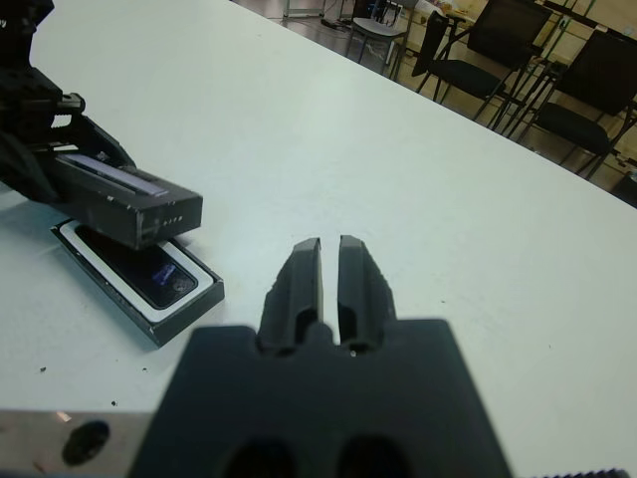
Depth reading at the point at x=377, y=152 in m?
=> 0.392
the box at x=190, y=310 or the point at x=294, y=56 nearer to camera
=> box at x=190, y=310
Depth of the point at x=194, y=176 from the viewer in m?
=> 0.282
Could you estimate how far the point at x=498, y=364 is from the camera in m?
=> 0.219
